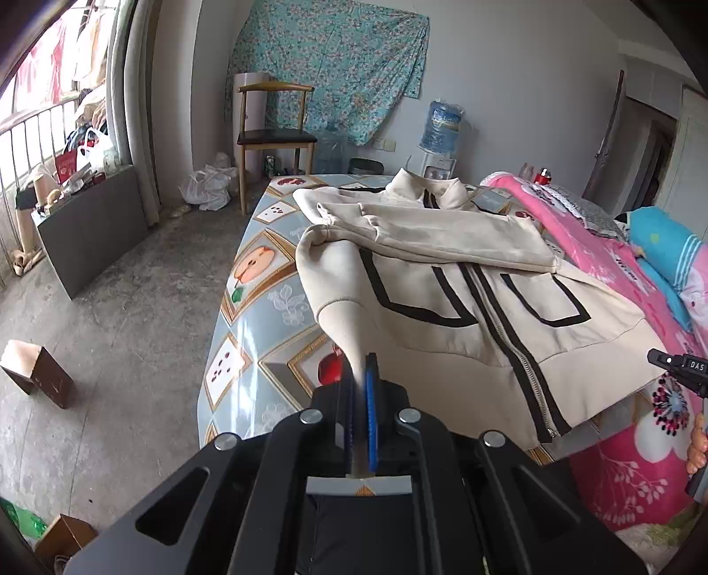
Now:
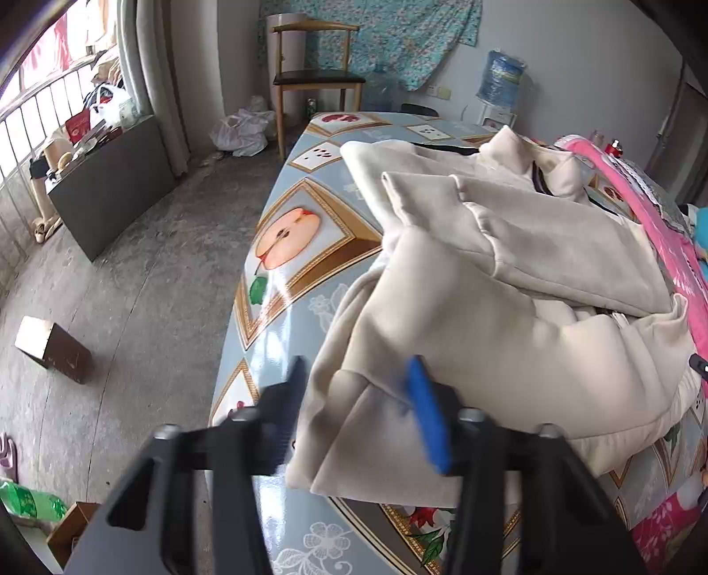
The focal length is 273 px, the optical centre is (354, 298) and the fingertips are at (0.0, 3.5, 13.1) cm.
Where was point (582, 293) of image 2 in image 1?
[440, 251]
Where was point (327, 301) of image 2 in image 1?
[279, 294]
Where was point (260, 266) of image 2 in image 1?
[238, 282]
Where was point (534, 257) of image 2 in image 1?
[407, 239]
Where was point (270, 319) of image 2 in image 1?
[245, 308]
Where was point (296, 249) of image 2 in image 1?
[260, 270]
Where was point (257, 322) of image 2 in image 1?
[237, 310]
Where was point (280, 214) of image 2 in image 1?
[249, 252]
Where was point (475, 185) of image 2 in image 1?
[371, 207]
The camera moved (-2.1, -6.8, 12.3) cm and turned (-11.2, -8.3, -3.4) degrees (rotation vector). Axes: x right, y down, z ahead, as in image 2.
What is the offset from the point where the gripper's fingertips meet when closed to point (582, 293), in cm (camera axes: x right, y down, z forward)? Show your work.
Match in image 1: (440, 251)
Lens distortion: too large to triangulate
Depth ≈ 17.2 cm
Right of the camera ≈ 19.5 cm
Down from the camera ≈ -0.5 cm
From the fingertips = (right, down, depth) − fingertips = (19.5, -0.5, 17.2) − (0.0, 3.5, 13.1) = (19.5, -4.0, 4.1) cm
Between the fingers? no
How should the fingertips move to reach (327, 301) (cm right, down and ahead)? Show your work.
Match in image 1: (279, 294)
Lens distortion: small
Corrected for the turn = (279, 294) rotated by (11.2, 8.3, 3.4) degrees = (321, 237)
Shift in y = 237 − 301 = -64 px
Pixels from centre = 237 − 298 = -61 px
Depth = (focal length × move down − pixels from centre × move ahead) ÷ shift = (273 × (-6.8) − (-61) × 12.3) ÷ (-64) = (-1856.4 − (-750.3)) ÷ (-64) = -1106.1 ÷ (-64) = 17.3 cm
Right of the camera = (x − centre x) × depth ÷ focal length = (327 − 354) × 17.3 ÷ 273 = -1.7 cm
Down from the camera = (y − centre y) × depth ÷ focal length = (301 − 298) × 17.3 ÷ 273 = 0.2 cm
From the fingertips = (right, down, depth) − fingertips = (-1.7, 0.2, 17.3) − (0.0, 3.5, 13.1) = (-1.7, -3.3, 4.2) cm
Between the fingers? no
